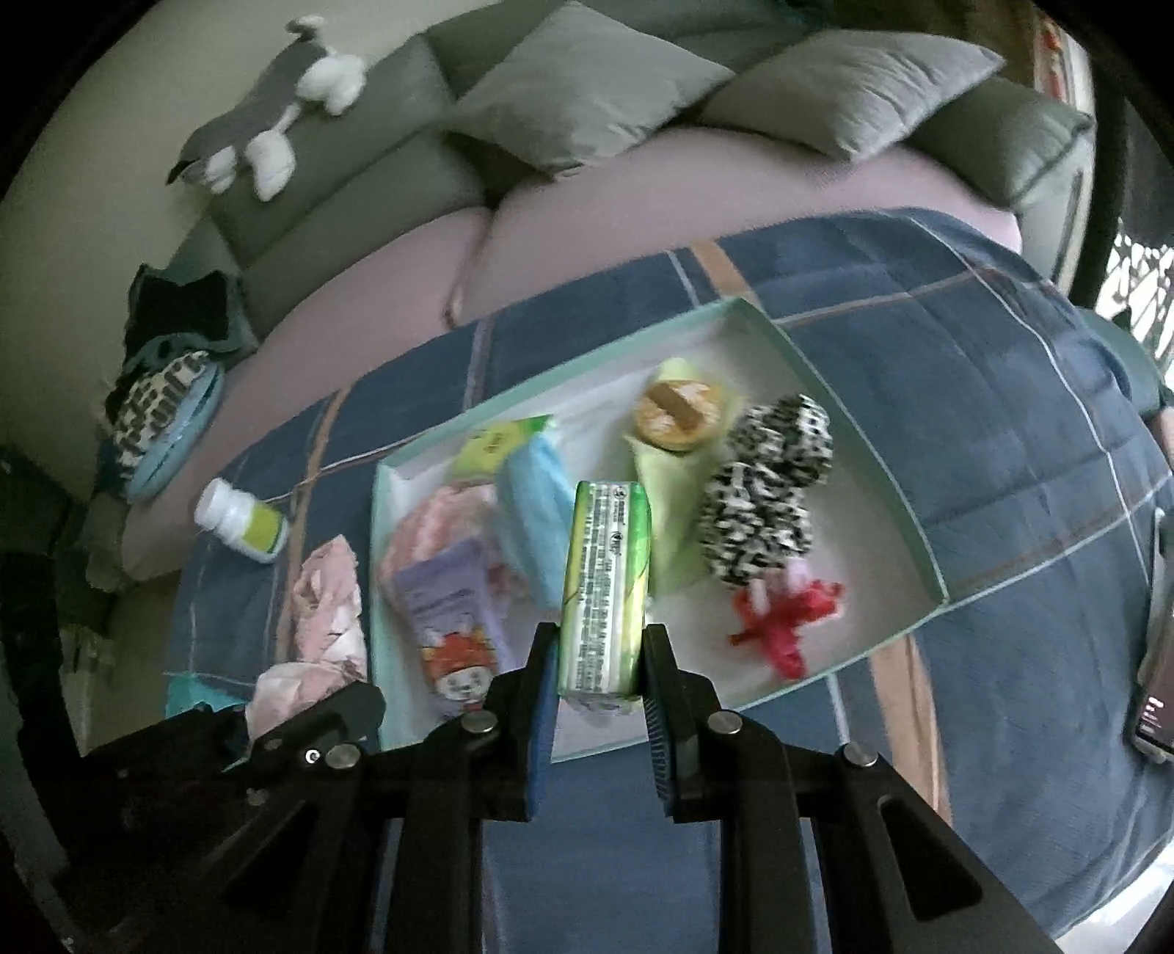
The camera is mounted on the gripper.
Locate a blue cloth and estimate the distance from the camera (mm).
533,507, 192mm
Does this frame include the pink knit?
yes
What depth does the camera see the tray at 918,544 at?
164mm
